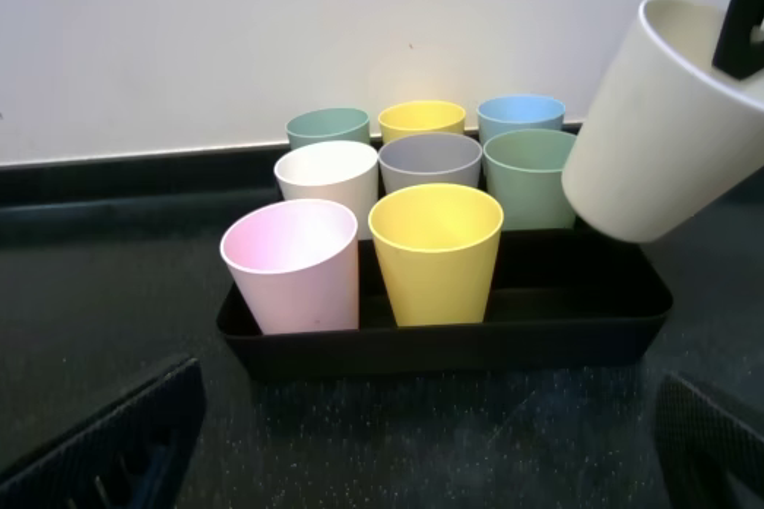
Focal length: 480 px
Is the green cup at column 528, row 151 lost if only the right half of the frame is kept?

no

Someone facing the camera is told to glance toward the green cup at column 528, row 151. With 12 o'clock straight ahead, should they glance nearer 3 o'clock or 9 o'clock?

9 o'clock

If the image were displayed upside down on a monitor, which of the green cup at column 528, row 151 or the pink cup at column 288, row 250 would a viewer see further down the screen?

the green cup

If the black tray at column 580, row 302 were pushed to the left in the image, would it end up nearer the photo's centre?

yes

